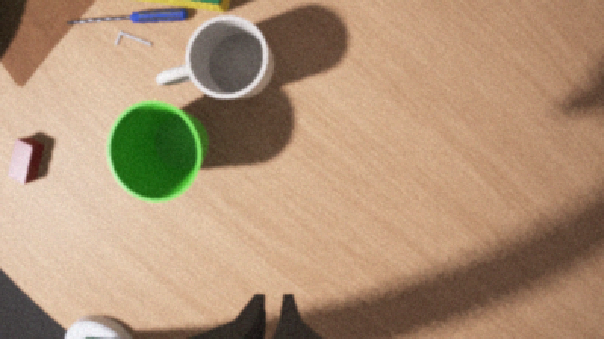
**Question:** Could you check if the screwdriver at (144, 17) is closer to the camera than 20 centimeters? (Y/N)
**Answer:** N

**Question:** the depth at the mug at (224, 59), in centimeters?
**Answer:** ~39.1 centimeters

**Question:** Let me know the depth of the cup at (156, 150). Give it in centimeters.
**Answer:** ~40.5 centimeters

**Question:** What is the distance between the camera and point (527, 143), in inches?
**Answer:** ~16.1 inches

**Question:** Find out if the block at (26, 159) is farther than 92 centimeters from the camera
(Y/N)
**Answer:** N

